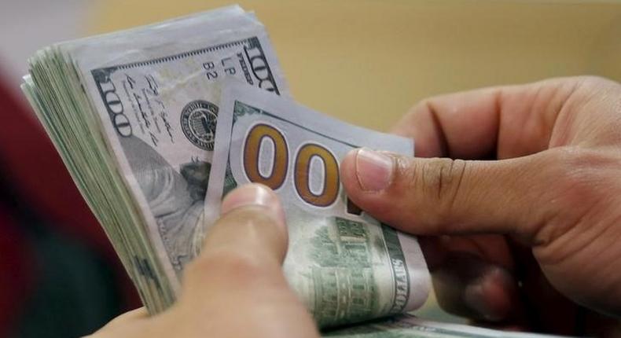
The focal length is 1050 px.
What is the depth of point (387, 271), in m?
0.361
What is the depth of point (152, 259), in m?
0.338
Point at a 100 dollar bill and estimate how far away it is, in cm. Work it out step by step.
Pixel: (316, 205)
Edge pixels: (226, 82), (396, 311)
Apparent span = √((396 − 226)² + (311 − 82)²) = 285 px
Physical span ≈ 9.9 cm
Depth = focal length × physical span / apparent span = 1050 × 9.9 / 285 = 36.5 cm
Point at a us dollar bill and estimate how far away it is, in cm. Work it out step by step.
Pixel: (148, 129)
Edge pixels: (145, 303), (171, 20)
Apparent span = √((171 − 145)² + (303 − 20)²) = 284 px
Physical span ≈ 9.4 cm
Depth = focal length × physical span / apparent span = 1050 × 9.4 / 284 = 34.8 cm
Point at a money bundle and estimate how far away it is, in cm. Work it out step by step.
Pixel: (207, 148)
Edge pixels: (41, 50), (424, 292)
Apparent span = √((424 − 41)² + (292 − 50)²) = 453 px
Physical span ≈ 15.3 cm
Depth = focal length × physical span / apparent span = 1050 × 15.3 / 453 = 35.5 cm
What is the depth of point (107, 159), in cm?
33.9
